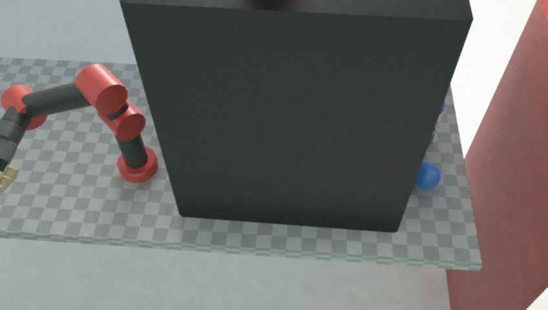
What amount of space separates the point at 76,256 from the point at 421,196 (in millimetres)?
1331

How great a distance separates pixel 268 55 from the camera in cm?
81.6

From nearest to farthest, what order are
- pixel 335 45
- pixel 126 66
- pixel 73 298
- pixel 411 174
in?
1. pixel 335 45
2. pixel 411 174
3. pixel 126 66
4. pixel 73 298

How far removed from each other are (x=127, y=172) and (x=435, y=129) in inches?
29.85

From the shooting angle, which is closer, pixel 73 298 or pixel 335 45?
pixel 335 45

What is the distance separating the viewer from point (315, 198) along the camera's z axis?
3.673ft

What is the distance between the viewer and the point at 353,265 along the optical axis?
1.948 metres

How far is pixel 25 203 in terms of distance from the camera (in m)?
1.257

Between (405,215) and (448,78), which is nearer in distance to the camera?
(448,78)

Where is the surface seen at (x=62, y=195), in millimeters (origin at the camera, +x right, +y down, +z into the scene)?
(-506, 97, 1270)

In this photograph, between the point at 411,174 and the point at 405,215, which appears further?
the point at 405,215

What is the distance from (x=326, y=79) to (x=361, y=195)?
33.5cm

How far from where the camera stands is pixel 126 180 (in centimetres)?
128.6

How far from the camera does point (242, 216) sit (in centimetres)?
120.3

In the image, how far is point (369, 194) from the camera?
109.0 cm

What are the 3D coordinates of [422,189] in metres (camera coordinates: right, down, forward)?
(0.348, 0.081, 1.247)

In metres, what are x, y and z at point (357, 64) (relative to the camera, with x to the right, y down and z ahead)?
(0.127, -0.139, 0.815)

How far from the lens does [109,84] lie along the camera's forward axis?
3.411ft

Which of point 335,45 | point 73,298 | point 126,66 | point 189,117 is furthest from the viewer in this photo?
point 73,298

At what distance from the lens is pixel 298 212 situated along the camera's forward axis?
1168mm

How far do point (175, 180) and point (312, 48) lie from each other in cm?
46.3

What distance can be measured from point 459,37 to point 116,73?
1053 mm

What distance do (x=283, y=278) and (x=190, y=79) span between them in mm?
1203
